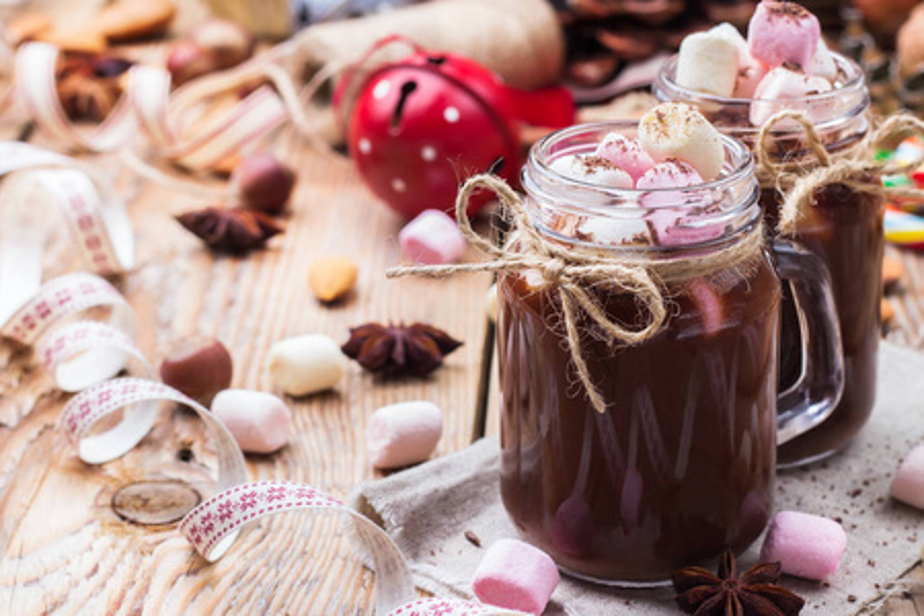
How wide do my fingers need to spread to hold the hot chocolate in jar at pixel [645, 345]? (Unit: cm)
8.9
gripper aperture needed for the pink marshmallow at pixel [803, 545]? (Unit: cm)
2.2
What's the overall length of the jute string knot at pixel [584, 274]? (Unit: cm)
8.9
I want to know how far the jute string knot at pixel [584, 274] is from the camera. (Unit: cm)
49.6
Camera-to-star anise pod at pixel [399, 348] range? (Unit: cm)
66.2
